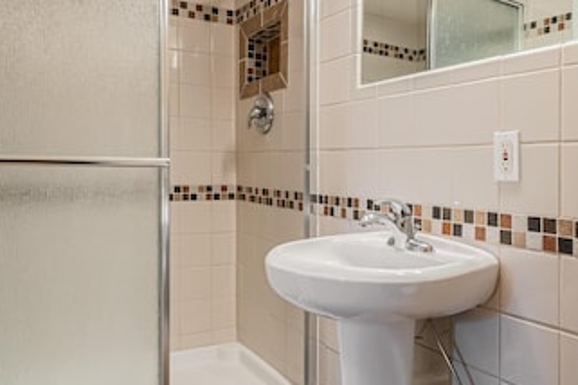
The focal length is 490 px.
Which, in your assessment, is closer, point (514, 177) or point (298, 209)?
point (514, 177)

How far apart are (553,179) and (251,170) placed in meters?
1.66

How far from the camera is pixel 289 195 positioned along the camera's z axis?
6.82ft

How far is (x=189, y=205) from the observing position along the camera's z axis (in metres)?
2.56

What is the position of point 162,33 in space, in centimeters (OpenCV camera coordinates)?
(-38, -50, 157)

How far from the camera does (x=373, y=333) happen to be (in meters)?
1.10

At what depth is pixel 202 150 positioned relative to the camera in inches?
102

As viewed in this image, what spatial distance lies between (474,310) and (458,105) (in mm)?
509

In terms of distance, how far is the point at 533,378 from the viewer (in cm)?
102

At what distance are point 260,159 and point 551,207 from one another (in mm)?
1553

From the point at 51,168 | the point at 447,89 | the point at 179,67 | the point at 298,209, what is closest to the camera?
the point at 447,89

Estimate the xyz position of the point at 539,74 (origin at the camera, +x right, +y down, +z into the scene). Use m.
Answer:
(0.53, -0.25, 0.98)

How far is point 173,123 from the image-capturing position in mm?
2517

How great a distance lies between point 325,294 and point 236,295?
5.65 feet

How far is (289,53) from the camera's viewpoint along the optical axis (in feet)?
6.74

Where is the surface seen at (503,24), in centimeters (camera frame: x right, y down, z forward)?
(52, -40, 112)

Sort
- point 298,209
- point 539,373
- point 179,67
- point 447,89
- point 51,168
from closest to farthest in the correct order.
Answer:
point 539,373 < point 447,89 < point 51,168 < point 298,209 < point 179,67

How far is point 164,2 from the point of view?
61.7 inches

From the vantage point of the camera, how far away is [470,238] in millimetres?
1172

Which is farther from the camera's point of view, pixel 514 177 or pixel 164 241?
pixel 164 241

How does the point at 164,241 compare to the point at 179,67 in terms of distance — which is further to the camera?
the point at 179,67

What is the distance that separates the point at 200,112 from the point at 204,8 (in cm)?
53

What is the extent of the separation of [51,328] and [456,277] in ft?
3.80
